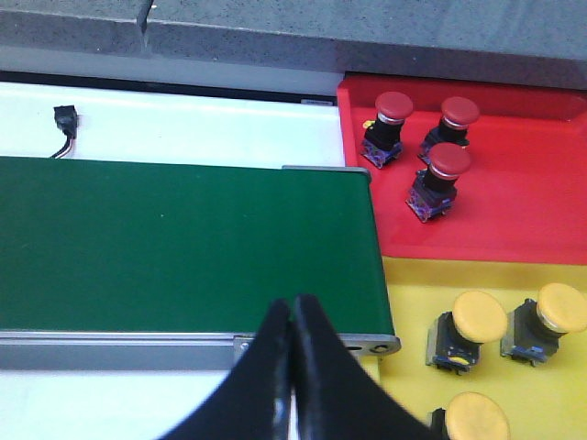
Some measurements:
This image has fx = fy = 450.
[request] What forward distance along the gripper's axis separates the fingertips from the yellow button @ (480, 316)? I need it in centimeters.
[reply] 16.8
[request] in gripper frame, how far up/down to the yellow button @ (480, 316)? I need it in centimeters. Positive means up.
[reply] -10.7
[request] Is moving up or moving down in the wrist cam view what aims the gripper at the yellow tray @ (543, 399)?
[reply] down
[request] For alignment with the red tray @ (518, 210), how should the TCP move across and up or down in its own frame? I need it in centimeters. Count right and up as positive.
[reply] [23.1, -9.6]
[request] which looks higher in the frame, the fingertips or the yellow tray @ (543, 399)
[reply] the fingertips
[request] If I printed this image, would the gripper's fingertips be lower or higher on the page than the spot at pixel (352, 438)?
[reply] higher
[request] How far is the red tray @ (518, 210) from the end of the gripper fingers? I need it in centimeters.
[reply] 42.8
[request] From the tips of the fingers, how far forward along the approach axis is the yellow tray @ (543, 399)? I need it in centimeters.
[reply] 18.5
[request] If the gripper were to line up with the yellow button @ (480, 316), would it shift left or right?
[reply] right
